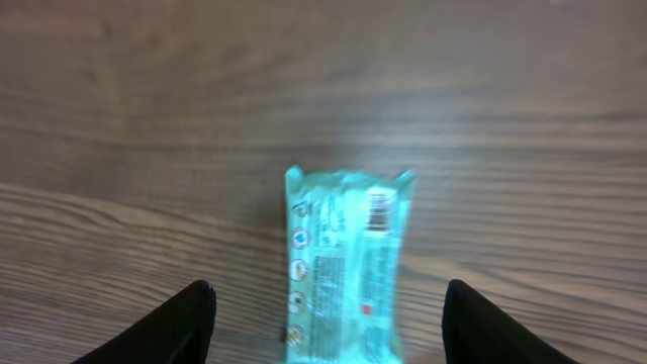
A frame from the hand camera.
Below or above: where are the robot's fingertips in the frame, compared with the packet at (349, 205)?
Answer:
below
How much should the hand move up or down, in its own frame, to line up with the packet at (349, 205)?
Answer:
30 mm down
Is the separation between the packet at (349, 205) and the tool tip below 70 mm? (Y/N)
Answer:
N
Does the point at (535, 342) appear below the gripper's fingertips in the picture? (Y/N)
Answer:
Y
